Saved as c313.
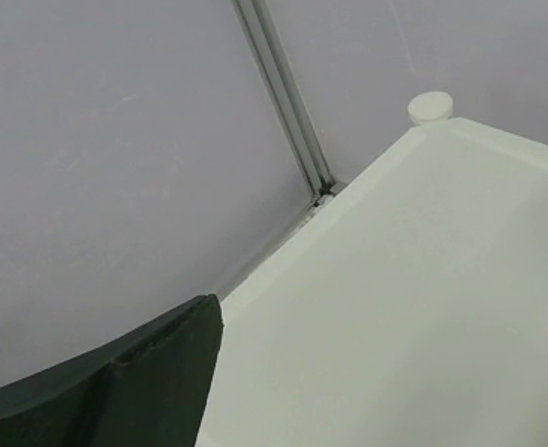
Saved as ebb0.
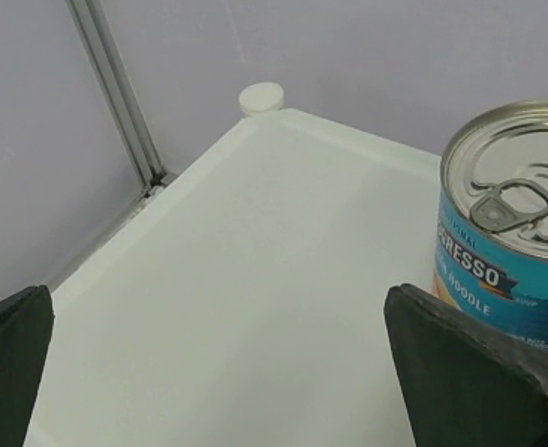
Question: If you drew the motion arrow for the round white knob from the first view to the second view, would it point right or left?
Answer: Left

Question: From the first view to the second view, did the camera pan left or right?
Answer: Right

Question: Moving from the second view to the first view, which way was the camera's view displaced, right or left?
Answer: Left

